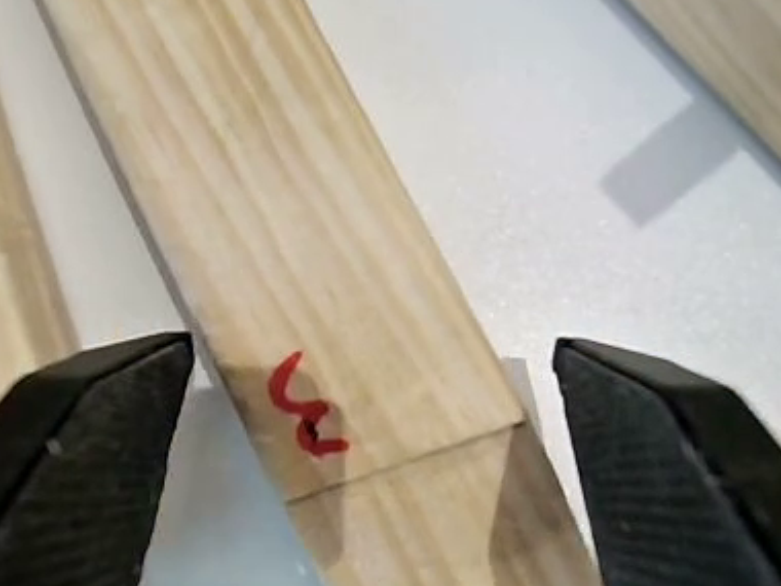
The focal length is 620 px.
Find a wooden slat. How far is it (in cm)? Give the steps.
Position in the image: (321, 293)
Endpoints: (172, 274), (387, 161)
Apparent size = √((387 - 172)² + (274 - 161)²) = 243 px
Physical size ≈ 3.8 cm
Distance from the camera = focal length × physical size / apparent size = 620 × 3.8 / 243 = 9.7 cm
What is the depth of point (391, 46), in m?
0.117
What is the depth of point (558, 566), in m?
0.088
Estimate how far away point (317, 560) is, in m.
0.088
